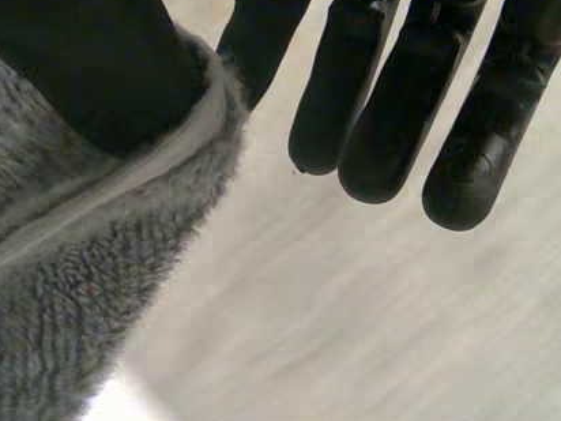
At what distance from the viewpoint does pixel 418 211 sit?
0.60 metres

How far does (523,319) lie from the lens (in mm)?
548

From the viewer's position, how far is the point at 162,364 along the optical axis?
0.66 meters

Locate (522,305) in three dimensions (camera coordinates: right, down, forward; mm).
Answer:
(252, 100, 550)

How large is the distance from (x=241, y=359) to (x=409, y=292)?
8.59 inches

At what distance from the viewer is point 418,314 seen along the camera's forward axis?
0.59m

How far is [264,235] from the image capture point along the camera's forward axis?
0.66 metres

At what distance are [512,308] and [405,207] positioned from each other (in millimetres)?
156

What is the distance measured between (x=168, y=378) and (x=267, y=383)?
0.12 meters

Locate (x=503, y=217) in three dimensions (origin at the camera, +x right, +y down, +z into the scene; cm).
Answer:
(23.8, 0.7, 56.6)

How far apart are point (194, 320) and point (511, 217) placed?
0.39 m

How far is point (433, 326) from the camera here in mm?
580

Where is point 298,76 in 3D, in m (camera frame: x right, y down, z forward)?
(0.023, -0.161, 0.651)

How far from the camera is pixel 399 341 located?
591 mm

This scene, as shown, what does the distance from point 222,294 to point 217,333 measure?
0.05m

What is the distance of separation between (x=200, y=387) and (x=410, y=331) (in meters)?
0.27

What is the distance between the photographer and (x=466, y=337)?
0.57 meters

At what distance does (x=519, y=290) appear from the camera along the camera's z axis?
553mm
